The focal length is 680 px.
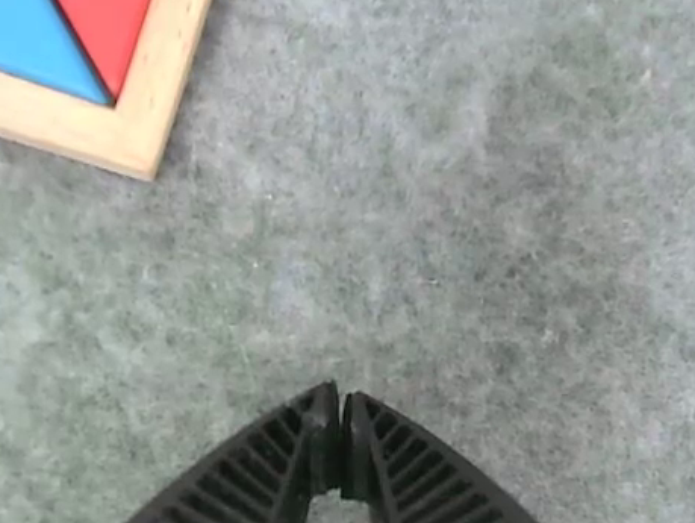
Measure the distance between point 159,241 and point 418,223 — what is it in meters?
0.053

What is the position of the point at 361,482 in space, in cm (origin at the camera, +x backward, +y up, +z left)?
(-11.3, -3.7, -0.2)

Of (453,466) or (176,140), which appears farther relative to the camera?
(176,140)

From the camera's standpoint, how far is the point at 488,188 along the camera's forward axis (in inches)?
6.00

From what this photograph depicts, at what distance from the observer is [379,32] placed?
15.3 cm

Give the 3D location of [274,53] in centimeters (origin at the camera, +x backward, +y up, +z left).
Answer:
(-14.7, 4.3, 1.5)

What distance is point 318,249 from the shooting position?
14.2 cm

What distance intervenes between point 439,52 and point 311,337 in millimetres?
70

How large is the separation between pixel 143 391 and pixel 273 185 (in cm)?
4.8

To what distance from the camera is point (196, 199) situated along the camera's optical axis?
139 mm

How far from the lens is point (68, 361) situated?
13.0 centimetres

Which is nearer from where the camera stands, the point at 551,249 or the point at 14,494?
the point at 14,494

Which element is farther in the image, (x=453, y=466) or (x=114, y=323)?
(x=114, y=323)

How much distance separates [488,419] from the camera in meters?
0.146

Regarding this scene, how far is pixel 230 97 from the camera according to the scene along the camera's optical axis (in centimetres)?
14.4

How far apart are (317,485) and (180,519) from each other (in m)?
0.028

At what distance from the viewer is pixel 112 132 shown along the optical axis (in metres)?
0.129
